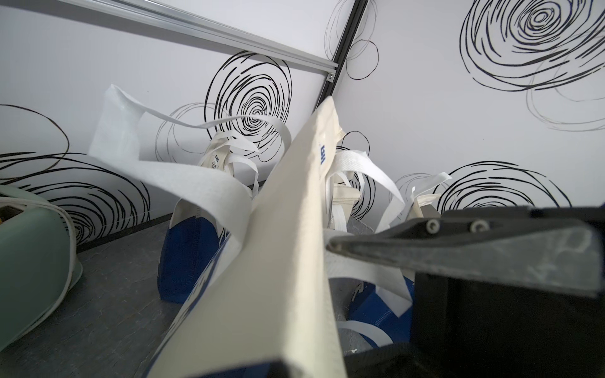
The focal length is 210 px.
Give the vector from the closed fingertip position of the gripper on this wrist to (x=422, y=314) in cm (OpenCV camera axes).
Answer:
(6.7, 1.3, 2.0)

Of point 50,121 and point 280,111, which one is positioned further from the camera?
point 280,111

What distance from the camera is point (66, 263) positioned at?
0.326m

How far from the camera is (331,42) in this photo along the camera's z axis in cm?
71.4

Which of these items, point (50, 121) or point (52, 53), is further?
point (50, 121)

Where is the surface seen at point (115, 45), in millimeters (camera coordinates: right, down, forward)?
(-298, -219, 339)

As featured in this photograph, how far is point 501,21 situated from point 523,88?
0.164 meters

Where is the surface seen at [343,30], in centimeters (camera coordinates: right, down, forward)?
(14.9, -51.9, 72.6)

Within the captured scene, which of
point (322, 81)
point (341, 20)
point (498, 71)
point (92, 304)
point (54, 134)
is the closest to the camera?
point (54, 134)

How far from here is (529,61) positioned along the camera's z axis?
51.3cm

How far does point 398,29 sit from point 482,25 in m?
0.212

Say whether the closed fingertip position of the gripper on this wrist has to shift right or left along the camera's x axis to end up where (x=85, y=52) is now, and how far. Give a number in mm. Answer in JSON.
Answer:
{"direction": "left", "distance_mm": 325}

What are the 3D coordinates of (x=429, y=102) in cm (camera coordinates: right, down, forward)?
(39.7, -25.6, 65.2)

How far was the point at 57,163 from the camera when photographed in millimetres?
365

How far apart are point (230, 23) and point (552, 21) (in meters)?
0.719

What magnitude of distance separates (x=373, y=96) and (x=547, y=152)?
0.479 metres

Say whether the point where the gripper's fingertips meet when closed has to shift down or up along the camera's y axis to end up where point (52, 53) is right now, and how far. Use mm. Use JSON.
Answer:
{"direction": "up", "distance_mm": 233}

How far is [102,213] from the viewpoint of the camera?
18.20 inches

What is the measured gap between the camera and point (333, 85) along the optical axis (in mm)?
809

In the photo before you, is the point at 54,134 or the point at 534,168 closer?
the point at 54,134

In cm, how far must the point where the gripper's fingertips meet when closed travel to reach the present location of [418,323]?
7.1

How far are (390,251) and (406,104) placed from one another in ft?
2.478

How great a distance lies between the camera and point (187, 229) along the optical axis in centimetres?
32.9

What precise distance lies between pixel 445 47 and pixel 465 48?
0.159 feet

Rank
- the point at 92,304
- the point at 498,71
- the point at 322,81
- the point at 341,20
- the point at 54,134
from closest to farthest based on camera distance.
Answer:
the point at 54,134
the point at 92,304
the point at 498,71
the point at 341,20
the point at 322,81

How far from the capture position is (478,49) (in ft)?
1.834

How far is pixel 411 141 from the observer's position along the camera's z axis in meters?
0.710
